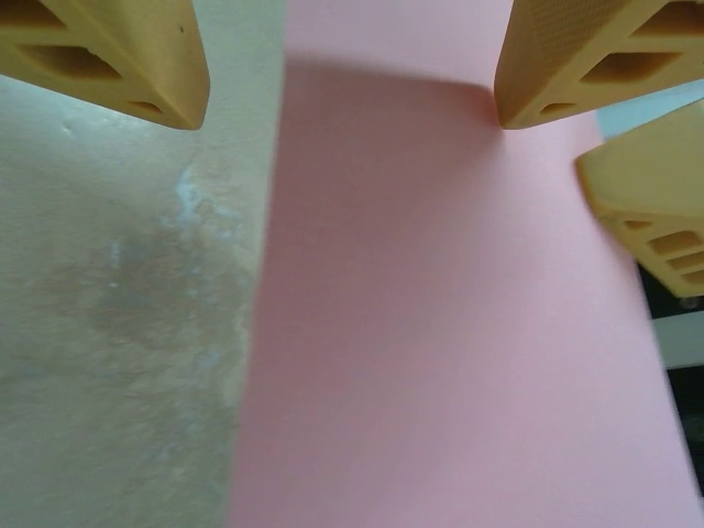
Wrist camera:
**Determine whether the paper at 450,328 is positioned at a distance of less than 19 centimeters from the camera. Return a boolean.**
True

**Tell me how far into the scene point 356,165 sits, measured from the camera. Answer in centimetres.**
Roughly 8.5 centimeters from the viewpoint.

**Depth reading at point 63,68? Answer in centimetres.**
It's roughly 7.0 centimeters from the lens.

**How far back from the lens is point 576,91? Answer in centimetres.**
I'd estimate 7.3 centimeters.

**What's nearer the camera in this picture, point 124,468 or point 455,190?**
Point 455,190 is nearer.

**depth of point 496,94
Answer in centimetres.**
Estimated at 9.5 centimeters.

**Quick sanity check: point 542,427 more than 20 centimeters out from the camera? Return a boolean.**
False

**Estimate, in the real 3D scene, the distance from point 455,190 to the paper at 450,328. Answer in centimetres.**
2.9 centimeters

